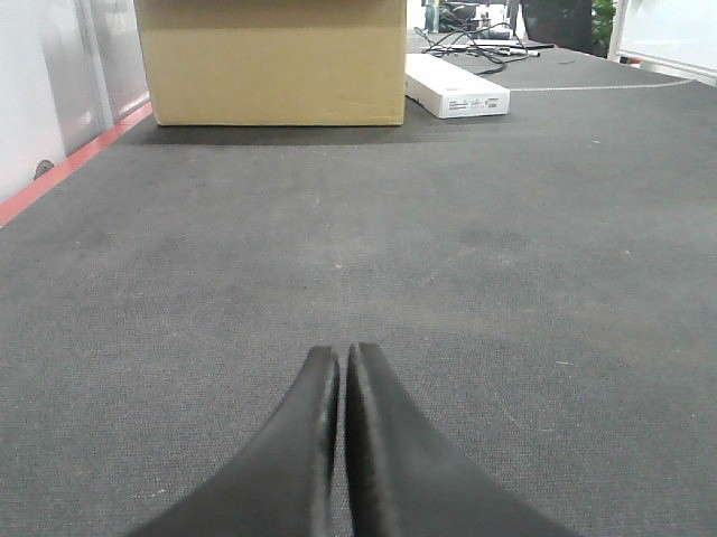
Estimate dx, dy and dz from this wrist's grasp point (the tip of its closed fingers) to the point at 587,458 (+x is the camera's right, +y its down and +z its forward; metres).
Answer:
(0.134, 0.089, 0.187)

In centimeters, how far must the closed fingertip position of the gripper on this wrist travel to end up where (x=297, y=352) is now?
28.2

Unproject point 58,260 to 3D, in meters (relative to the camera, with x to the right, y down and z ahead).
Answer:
(-0.274, 0.016, 0.535)

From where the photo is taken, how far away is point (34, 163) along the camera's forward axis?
2.609 feet

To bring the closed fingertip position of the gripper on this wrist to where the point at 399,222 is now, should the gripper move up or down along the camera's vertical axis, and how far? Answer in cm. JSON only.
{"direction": "up", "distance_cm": 5.4}

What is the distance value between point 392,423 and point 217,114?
976 mm

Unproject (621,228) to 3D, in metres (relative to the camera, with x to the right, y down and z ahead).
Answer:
(0.288, -0.016, 0.581)

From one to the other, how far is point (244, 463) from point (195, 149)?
85.5 centimetres

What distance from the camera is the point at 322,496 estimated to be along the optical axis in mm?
66

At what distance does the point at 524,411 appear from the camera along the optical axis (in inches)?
13.44

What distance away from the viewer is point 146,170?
2.581ft

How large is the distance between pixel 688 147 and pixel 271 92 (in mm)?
676

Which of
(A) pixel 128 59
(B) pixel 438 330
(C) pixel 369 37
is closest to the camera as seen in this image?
(B) pixel 438 330

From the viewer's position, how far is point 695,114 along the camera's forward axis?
103.9 cm

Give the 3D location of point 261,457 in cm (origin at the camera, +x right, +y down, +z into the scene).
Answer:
(-1.1, 2.9, 7.5)

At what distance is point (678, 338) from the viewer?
1.329 feet

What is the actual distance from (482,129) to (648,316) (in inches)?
23.60

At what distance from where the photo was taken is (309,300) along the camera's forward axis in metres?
0.461

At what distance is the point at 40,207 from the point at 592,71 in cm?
141.6

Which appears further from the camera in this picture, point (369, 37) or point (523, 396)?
point (369, 37)

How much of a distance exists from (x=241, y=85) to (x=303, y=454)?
96.1 centimetres

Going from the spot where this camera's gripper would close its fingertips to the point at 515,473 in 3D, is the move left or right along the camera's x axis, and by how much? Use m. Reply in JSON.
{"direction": "right", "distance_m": 0.092}

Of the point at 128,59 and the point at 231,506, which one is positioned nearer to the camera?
the point at 231,506

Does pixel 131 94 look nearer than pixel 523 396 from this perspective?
No

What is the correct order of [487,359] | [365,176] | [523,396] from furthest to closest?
[365,176], [487,359], [523,396]

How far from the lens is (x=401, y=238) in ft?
1.860

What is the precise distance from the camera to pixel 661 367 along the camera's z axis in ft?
1.233
